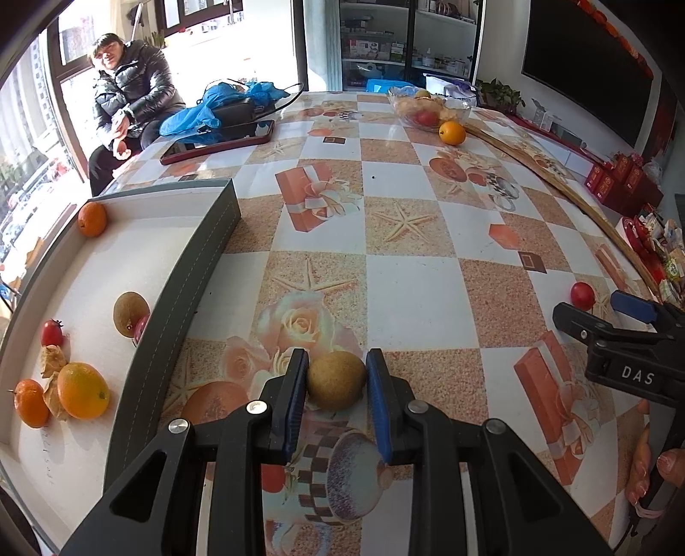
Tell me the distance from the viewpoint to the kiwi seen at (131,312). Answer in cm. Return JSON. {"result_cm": 11.5}
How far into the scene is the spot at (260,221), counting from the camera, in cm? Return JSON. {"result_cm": 18.8}
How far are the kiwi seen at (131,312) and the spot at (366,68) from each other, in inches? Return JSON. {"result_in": 75.1}
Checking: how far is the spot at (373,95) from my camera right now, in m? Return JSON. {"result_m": 0.428}
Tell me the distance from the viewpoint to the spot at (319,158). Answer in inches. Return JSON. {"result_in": 9.6}
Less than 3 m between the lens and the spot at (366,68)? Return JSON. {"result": true}
